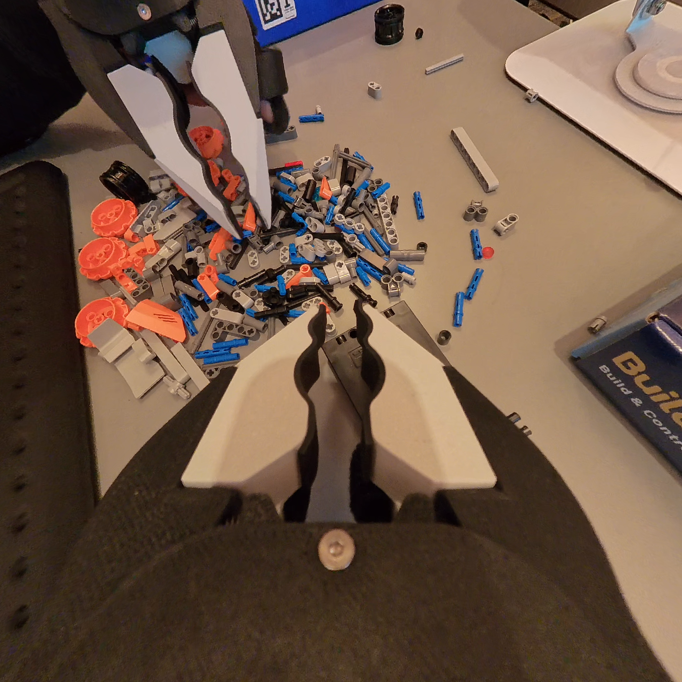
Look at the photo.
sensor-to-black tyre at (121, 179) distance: 26 cm
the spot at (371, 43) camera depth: 33 cm
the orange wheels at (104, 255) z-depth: 25 cm
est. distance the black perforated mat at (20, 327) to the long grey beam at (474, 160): 36 cm
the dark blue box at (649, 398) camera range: 14 cm
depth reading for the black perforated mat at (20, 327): 22 cm
